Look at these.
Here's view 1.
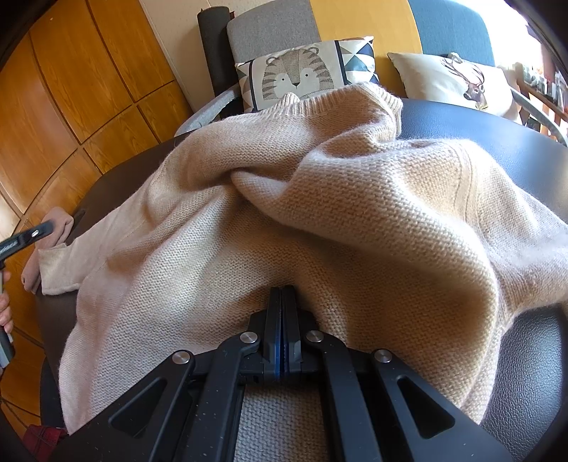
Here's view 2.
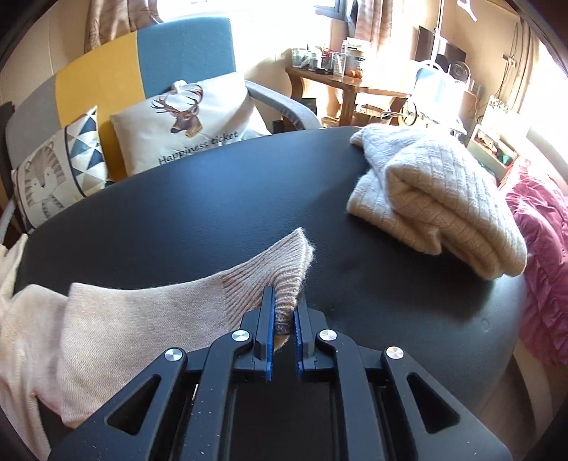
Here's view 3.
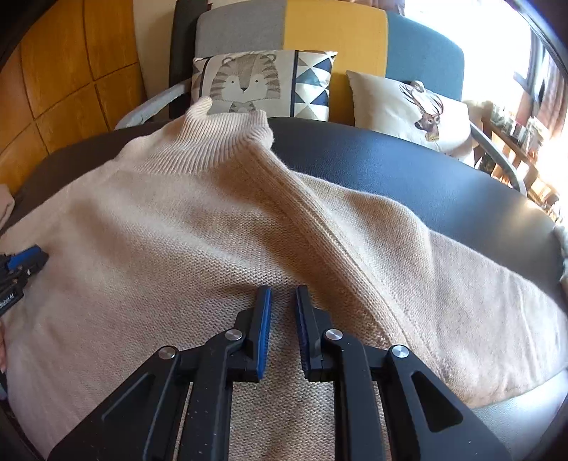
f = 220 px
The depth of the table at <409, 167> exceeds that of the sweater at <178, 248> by 10.1 centimeters.
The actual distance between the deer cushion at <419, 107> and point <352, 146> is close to 50.9 centimeters.
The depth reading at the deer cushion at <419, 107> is 49.5 centimeters.
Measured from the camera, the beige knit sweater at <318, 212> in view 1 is 8.6 centimeters away.
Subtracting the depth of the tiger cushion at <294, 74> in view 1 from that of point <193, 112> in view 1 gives 60.4 centimeters.
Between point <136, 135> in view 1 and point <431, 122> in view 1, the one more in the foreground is point <431, 122> in view 1.
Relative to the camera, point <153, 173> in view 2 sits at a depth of 31.5 centimeters.
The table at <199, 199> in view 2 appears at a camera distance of 27.2 centimeters.
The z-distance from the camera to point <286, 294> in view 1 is 9.9 centimeters.
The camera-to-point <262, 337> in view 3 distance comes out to 8.2 centimeters.
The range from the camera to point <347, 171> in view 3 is 22.6 centimeters.
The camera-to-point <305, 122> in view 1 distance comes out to 13.8 centimeters.
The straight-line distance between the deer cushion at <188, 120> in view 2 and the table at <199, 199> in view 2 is 47.0 centimeters.
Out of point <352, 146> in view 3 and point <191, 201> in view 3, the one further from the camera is point <352, 146> in view 3.
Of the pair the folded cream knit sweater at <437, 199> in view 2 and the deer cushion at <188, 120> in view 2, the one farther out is the deer cushion.
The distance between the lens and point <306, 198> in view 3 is 15.2 centimeters.
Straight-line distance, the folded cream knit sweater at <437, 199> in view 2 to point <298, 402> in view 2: 24.5 centimeters.
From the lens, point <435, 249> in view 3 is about 15.1 centimeters away.
